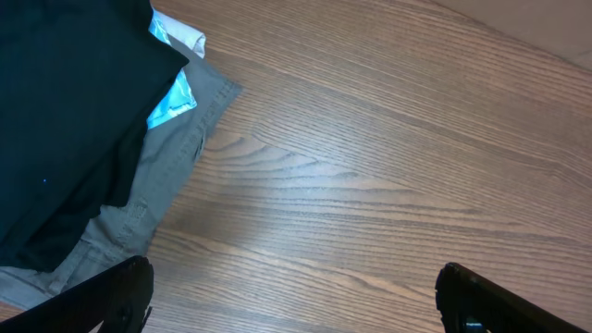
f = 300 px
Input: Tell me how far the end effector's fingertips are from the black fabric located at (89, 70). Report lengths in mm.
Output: I'd put it at 213 mm.
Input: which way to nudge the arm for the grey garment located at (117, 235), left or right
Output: Left, as far as I can tell.
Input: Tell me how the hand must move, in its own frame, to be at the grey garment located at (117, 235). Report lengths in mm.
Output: Move 159 mm left, 99 mm down and 141 mm forward.
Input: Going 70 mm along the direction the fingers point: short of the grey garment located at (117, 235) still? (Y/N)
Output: Y
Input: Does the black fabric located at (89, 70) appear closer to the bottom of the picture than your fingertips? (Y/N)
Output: N.
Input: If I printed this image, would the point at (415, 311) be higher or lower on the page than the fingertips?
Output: The point at (415, 311) is lower in the image.
